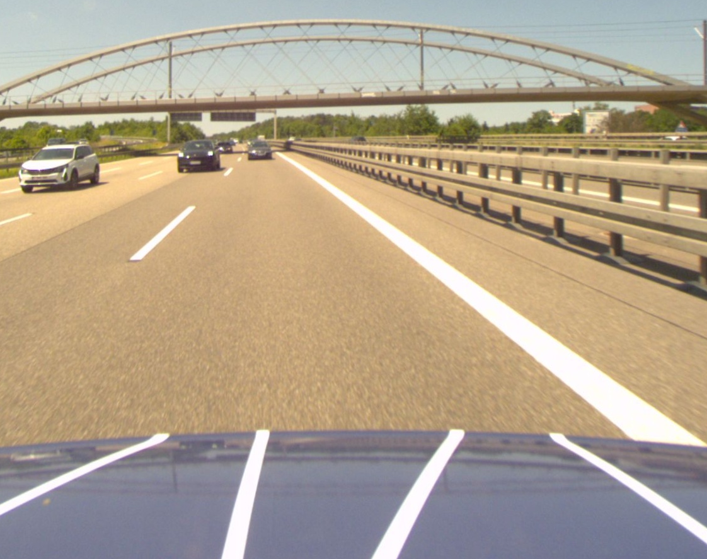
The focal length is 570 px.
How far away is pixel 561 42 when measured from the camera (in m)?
58.1

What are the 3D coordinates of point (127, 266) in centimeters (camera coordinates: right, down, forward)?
(-307, -13, 756)

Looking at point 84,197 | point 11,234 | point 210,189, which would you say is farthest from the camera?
point 210,189

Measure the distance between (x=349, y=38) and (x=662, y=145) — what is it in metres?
42.2

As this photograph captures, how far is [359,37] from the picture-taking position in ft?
220

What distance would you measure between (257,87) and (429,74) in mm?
22297

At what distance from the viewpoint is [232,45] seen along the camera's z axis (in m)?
68.1

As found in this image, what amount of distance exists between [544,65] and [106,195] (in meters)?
63.1

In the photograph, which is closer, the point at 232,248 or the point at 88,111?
the point at 232,248

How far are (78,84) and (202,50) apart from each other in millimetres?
17845

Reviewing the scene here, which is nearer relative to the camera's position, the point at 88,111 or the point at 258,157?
the point at 258,157

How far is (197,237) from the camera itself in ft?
31.7

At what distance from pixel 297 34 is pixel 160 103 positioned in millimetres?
20120

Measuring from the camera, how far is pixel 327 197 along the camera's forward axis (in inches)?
605

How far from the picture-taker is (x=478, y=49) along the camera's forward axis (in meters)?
67.4

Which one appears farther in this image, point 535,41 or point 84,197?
point 535,41

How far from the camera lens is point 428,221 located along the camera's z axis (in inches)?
437

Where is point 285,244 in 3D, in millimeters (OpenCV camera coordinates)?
(-1095, -517, 8979)

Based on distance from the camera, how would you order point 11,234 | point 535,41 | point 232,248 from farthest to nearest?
point 535,41
point 11,234
point 232,248

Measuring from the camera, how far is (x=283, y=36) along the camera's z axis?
6689cm

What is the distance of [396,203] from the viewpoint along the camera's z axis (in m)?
13.8

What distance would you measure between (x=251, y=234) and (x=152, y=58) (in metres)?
68.0

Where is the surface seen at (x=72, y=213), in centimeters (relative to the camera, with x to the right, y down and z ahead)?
(-685, -146, 1314)
